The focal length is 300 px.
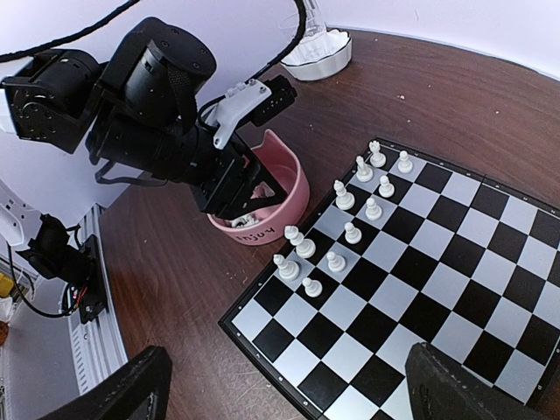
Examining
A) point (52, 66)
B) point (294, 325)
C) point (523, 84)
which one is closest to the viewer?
point (52, 66)

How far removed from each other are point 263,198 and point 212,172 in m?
0.069

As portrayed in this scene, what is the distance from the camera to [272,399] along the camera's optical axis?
0.765 ft

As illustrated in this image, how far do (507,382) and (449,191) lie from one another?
182 mm

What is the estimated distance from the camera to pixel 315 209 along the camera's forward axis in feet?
1.042

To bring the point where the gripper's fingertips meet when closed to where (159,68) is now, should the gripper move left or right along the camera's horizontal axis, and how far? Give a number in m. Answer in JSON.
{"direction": "left", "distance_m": 0.082}

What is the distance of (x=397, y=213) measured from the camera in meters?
0.272

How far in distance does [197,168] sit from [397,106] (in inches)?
11.20

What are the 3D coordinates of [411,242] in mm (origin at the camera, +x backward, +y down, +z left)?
(-249, 32, -114)

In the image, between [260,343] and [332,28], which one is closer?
[260,343]

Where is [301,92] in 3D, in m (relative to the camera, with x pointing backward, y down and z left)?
(-0.495, -0.202, -0.030)

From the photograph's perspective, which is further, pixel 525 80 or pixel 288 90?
pixel 525 80

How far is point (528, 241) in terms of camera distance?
196 millimetres

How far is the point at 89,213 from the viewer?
0.607m

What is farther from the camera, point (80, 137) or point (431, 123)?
point (431, 123)

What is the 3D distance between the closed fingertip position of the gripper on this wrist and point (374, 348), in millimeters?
150

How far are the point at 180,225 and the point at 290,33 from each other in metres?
0.558

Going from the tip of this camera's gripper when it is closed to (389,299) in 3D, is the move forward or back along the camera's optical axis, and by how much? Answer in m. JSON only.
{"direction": "forward", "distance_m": 0.138}

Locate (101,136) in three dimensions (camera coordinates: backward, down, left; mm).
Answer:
(-201, -56, 146)

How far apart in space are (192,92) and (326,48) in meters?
0.398

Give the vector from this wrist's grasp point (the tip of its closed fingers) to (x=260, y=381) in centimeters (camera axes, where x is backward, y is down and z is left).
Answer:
(-15.6, 10.9, 2.5)

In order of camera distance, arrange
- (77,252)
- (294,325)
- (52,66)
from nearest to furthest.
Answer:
(52,66) → (294,325) → (77,252)

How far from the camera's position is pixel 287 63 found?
51.5 cm

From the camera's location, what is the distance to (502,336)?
169 millimetres

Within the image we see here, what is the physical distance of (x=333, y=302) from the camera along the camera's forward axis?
0.250m

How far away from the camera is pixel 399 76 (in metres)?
0.416

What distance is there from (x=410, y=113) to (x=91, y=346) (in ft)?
1.907
